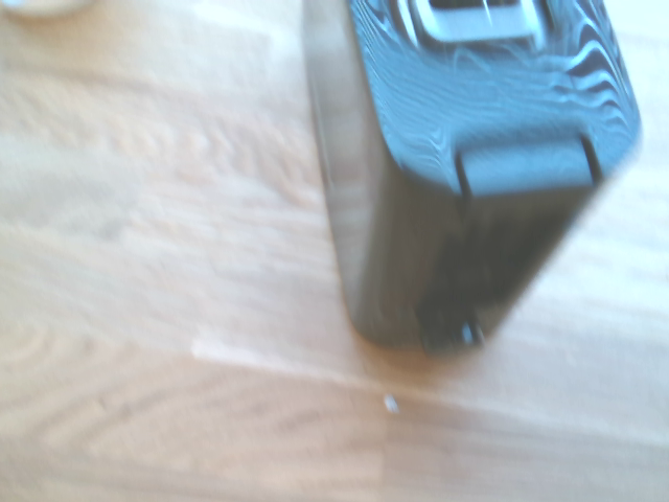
Query: The spot at [187, 177] — depth? Answer in a sentence.
Result: It's about 349 mm away.
Query: Compared with the spot at [26, 119], is the spot at [9, 352] farther from the camera?
Result: no
Query: What depth would a depth sensor at the camera report for the spot at [239, 446]? Tell me briefly.
Result: Depth: 295 mm.
Query: Please report the distance between the lens and the spot at [169, 252]. Tell me briefly.
Result: Close to 331 mm.
Query: Ranking the spot at [234, 320] and the spot at [351, 122] by distance from the camera, which comes out farther? Answer in a sentence.
Result: The spot at [234, 320] is further away.
Query: how far between the spot at [9, 352] and the spot at [169, 252]
Tell me briefly.
Result: Estimated: 88 mm.
Query: Judging from the image, how far is the spot at [239, 446] from the spot at [26, 119]? Tell me briefly.
Result: About 217 mm.
